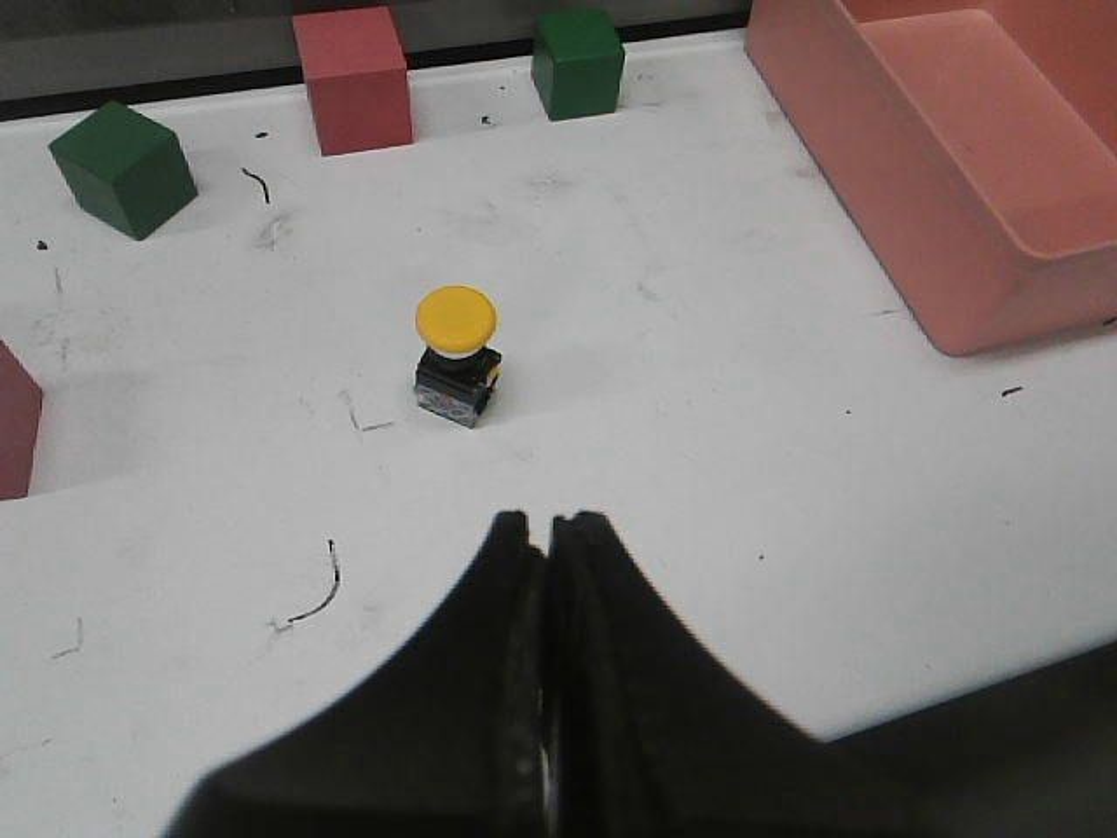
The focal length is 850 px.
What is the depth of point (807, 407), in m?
0.474
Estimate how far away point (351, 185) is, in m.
0.537
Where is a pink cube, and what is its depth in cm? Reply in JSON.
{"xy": [355, 65], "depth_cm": 50.5}
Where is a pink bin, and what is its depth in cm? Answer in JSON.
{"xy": [955, 121], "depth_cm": 61.5}
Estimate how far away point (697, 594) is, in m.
0.410
